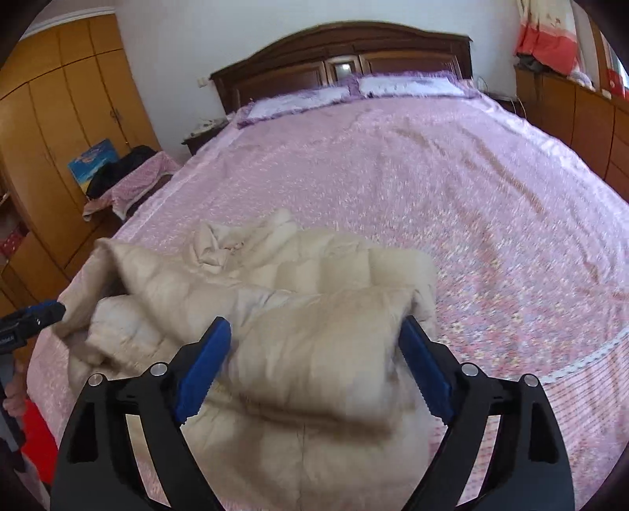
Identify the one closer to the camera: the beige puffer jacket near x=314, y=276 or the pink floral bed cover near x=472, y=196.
The beige puffer jacket.
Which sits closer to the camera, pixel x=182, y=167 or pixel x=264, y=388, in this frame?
Pixel x=264, y=388.
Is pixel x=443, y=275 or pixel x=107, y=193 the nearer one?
Pixel x=443, y=275.
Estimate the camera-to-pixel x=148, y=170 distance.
Roughly 127.3 centimeters.
